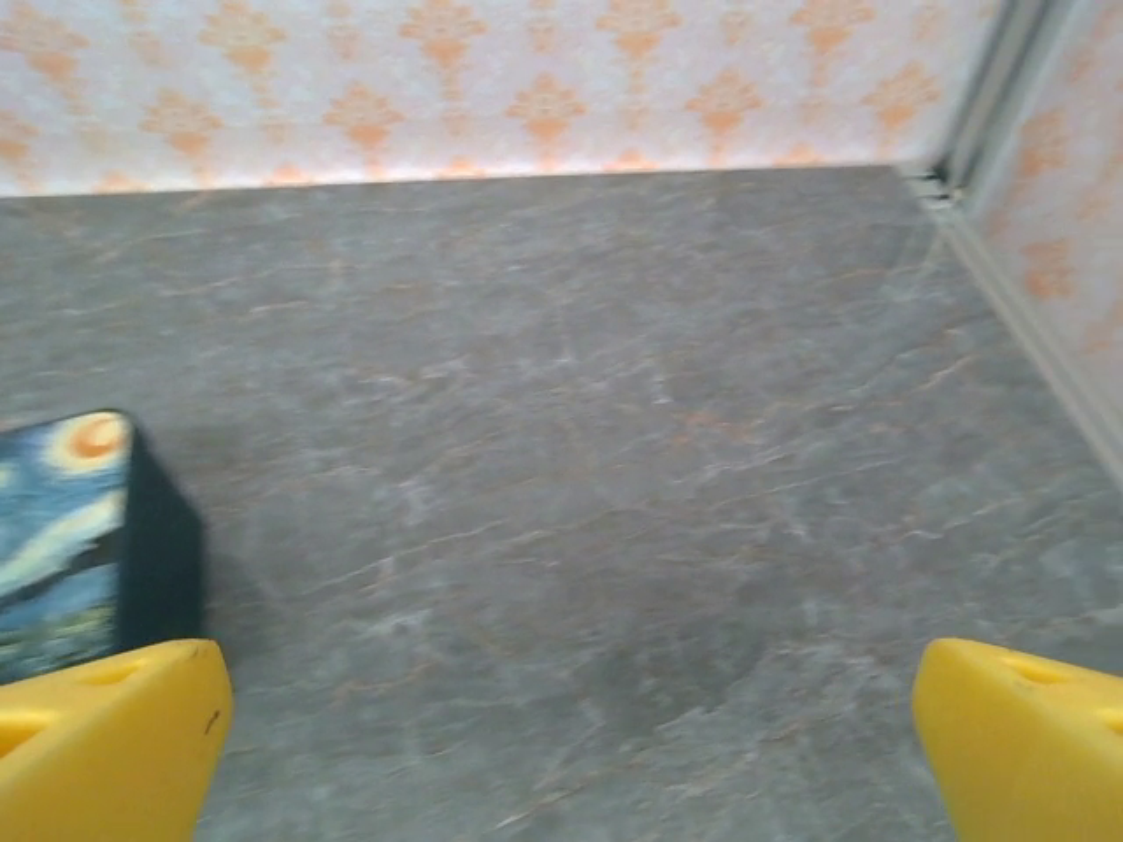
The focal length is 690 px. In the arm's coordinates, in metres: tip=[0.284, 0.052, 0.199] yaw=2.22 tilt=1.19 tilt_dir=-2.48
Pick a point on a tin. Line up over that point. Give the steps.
Tin: at (62, 544)
Spot straight below the gripper: below the picture
Error right in the picture: about -0.182 m
Error up in the picture: about 0.091 m
Picture right, in the arm's axes = (cos(yaw), sin(yaw)) = (cos(2.22), sin(2.22)) = (-0.605, 0.797)
Picture up, in the arm's axes = (-sin(yaw), cos(yaw)) = (-0.797, -0.605)
Move = error right * picture right + error up * picture up = -0.182 * (-0.605, 0.797) + 0.091 * (-0.797, -0.605) = (0.038, -0.200) m
Target = tip + move = (0.284, 0.052) + (0.038, -0.200) = (0.322, -0.148) m
Length of the move = sqrt(0.038^2 + (-0.200)^2) = 0.204 m
Lined up before the move (within 0.02 m)? 0.204 >= 0.02, so no
